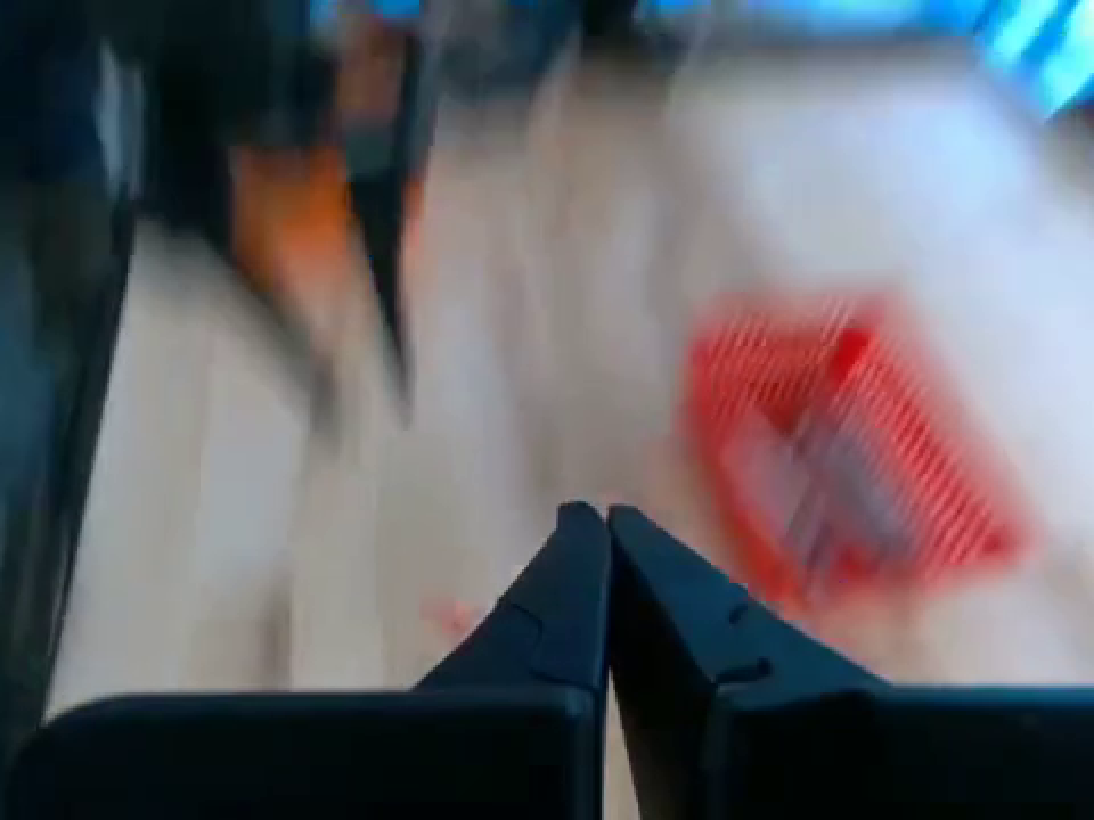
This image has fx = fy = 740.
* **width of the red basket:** 11.8 cm
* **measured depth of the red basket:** 35.9 cm
